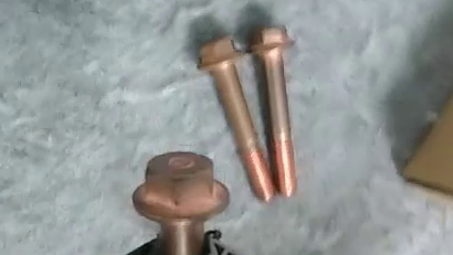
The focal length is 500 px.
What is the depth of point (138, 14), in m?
0.206
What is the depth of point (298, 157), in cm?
22.9
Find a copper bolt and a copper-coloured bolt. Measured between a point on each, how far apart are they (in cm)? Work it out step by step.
Copper bolt: pixel (220, 54), depth ≈ 20.1 cm
Copper-coloured bolt: pixel (180, 192), depth ≈ 11.0 cm
Gap across the image ≈ 5.5 cm
Depth gap = 20.1 − 11.0 = 9.1 cm
Total distance = √(gap across the image² + depth gap²) = √(5.5² + 9.1²) = 10.6 cm
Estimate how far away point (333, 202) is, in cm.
23.6
